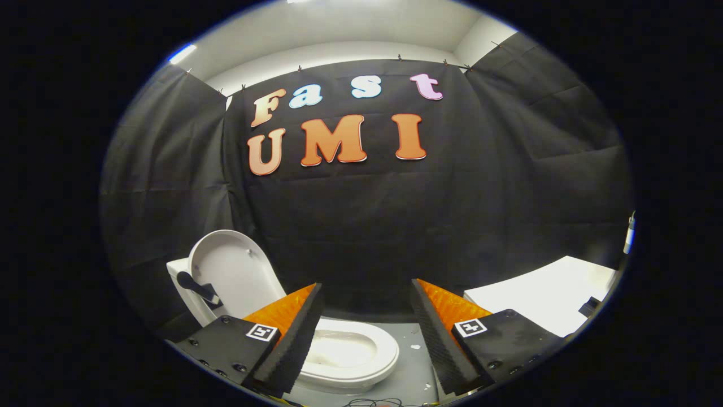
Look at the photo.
<question>how far away is the point at (284, 238) from the camera in this shot
(in inches) Reply in plain English.</question>
<answer>44.8 inches, roughly.</answer>
<question>Please report the distance between the lens and the point at (521, 174). (in inches) Reply in plain English.</question>
<answer>Somewhere near 30.7 inches.</answer>
<question>Need depth of the point at (407, 137) from the camera. (in inches) Reply in plain English.</question>
<answer>Close to 39.3 inches.</answer>
